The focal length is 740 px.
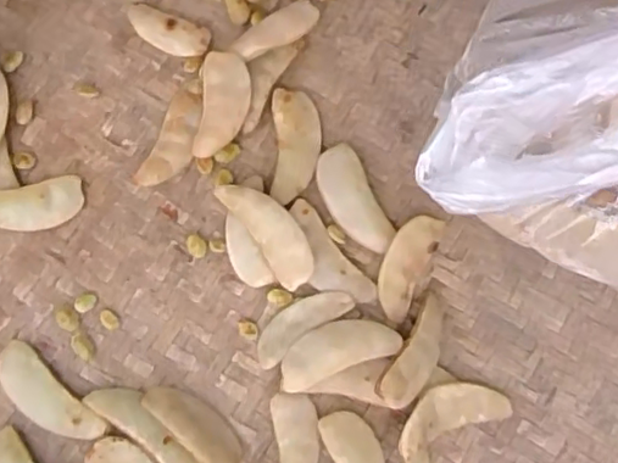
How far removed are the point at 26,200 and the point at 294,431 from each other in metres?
0.196

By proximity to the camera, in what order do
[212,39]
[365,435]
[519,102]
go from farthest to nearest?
[212,39] > [365,435] > [519,102]

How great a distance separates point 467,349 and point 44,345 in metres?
0.236

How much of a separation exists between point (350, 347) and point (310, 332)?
23 millimetres

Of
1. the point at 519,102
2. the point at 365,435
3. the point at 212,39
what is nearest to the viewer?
the point at 519,102

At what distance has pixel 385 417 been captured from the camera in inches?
16.26

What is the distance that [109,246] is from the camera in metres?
0.422

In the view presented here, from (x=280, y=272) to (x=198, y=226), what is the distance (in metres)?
0.059

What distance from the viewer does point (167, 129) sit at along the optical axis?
42.8 centimetres

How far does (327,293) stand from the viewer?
16.14 inches

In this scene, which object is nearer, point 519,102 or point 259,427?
point 519,102

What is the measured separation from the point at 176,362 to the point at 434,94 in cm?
21.8

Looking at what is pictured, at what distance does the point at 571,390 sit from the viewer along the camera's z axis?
0.416m

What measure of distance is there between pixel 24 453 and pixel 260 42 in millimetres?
263

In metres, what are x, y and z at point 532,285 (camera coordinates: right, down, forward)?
(0.127, 0.031, 0.426)

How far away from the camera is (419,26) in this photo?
1.484ft

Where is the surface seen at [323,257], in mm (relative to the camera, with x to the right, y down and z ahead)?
(8, 15, 414)

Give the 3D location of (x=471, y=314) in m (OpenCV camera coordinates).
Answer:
(0.092, 0.047, 0.423)

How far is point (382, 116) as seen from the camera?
44.1 centimetres

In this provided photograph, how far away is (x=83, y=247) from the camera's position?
0.421m

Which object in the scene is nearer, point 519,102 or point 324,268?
point 519,102

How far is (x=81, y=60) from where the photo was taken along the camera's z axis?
1.458 ft
